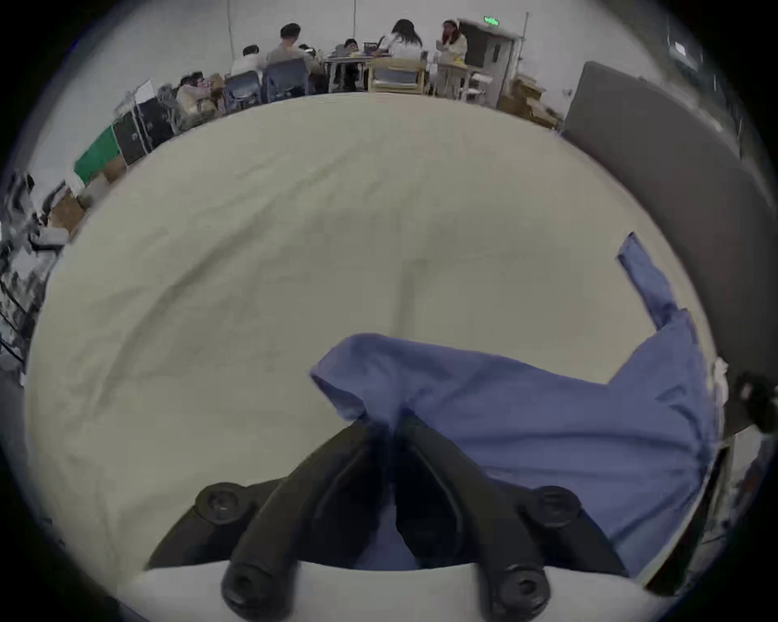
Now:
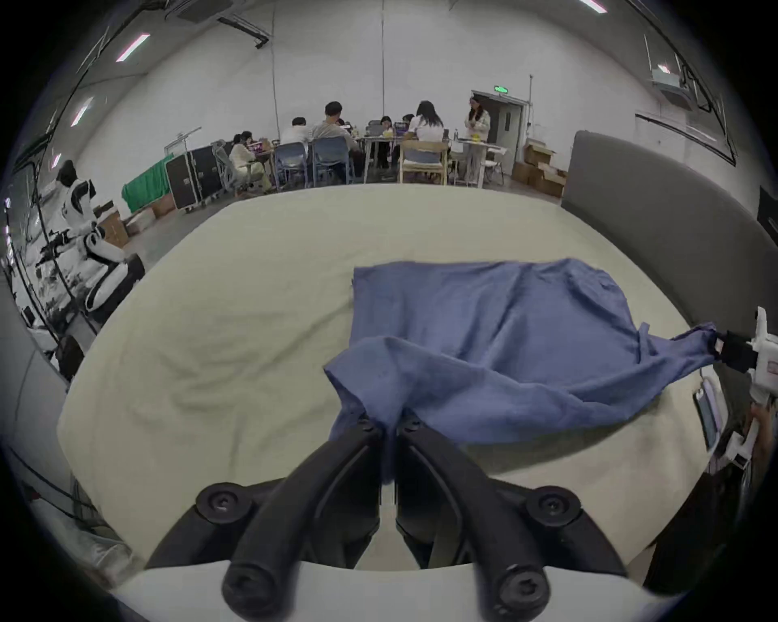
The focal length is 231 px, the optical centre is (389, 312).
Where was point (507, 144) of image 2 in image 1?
[494, 74]
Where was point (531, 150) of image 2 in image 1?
[519, 84]
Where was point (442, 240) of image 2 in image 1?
[400, 143]
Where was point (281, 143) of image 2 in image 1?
[232, 74]
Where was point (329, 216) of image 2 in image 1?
[247, 133]
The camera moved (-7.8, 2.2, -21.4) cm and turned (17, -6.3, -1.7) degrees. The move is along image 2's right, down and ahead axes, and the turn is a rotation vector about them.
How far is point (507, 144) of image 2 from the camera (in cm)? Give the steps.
In image 1: (494, 74)
Lens distortion: too large to triangulate
Depth by eye ≈ 471.1 cm
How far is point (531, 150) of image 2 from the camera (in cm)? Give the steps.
In image 1: (519, 84)
Lens distortion: too large to triangulate
Depth by eye ≈ 403.2 cm
